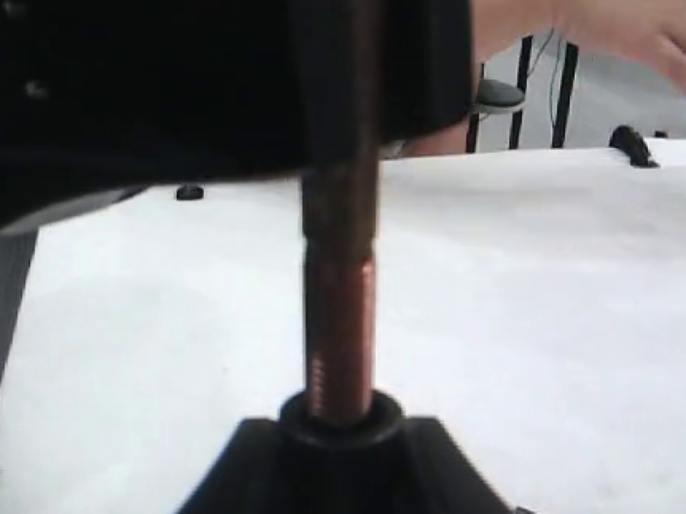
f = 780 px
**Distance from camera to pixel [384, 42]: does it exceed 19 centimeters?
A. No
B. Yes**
A.

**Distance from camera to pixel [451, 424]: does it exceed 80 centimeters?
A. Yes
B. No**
B.

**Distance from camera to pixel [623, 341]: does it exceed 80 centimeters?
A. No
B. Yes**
A.

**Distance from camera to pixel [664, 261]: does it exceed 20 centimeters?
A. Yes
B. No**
A.

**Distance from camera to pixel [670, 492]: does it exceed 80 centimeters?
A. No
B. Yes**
A.

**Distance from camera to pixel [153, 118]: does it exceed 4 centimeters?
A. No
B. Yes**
B.

